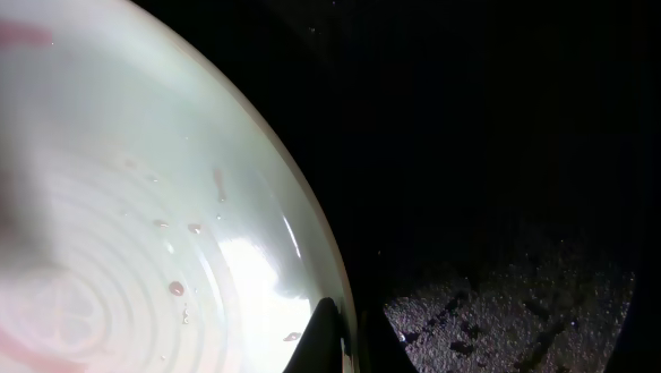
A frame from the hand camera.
**I need to know if the plate at 128,215 is closer than 6 centimetres to the camera. Yes or no?**
No

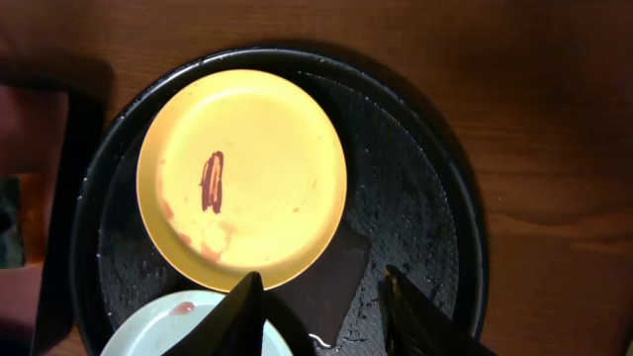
**I need to know if the yellow plate at 258,168 is closer than 60 centimetres to the camera. Yes or no?**
Yes

